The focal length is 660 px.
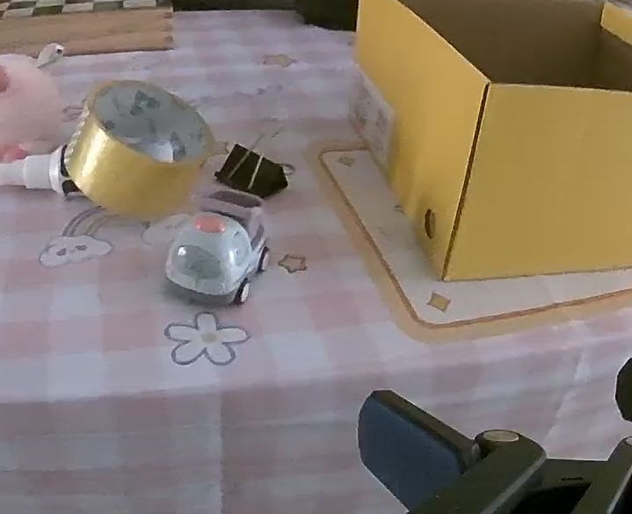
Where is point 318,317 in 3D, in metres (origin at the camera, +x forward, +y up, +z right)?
(0.337, -0.031, 0.002)

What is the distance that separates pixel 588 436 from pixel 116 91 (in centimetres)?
38.0

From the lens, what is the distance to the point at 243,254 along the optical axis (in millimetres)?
328

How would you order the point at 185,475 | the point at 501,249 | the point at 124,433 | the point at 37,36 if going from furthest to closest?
the point at 37,36 → the point at 501,249 → the point at 185,475 → the point at 124,433

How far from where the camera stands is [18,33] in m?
0.578

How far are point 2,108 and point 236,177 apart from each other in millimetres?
162

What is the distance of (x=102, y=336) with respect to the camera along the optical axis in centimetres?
30.7

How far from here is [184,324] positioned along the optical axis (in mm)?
321

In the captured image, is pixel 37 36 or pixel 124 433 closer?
pixel 124 433

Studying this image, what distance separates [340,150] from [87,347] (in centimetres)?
25.5

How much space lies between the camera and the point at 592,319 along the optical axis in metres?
0.359

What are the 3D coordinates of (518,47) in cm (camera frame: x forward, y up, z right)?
(51.8, 16.9, 17.8)

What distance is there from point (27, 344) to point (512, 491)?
269 millimetres

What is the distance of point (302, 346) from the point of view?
0.320 meters

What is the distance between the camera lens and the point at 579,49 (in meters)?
0.532

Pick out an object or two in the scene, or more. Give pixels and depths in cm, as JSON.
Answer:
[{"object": "bottle", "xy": [29, 175], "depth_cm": 38.3}, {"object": "tape roll", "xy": [141, 159], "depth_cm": 34.8}]

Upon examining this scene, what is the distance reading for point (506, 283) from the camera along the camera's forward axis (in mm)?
375

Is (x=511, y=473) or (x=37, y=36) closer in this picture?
(x=511, y=473)
